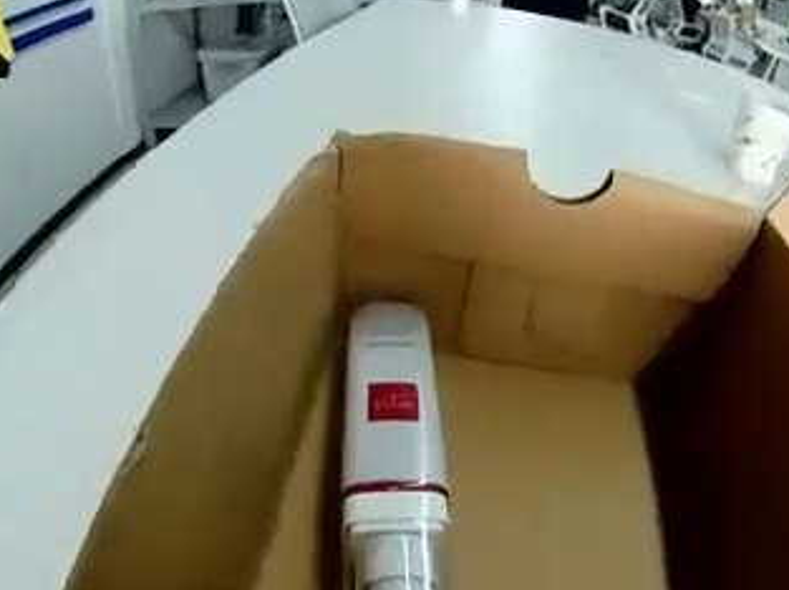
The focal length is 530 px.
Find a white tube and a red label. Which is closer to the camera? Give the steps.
White tube: at (397, 500), depth ≈ 13.1 cm
Red label: at (391, 399), depth ≈ 15.4 cm
Depths: 13.1 < 15.4
Answer: white tube
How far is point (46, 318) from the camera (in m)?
0.219
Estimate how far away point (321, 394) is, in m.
0.189
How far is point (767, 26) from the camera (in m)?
3.806
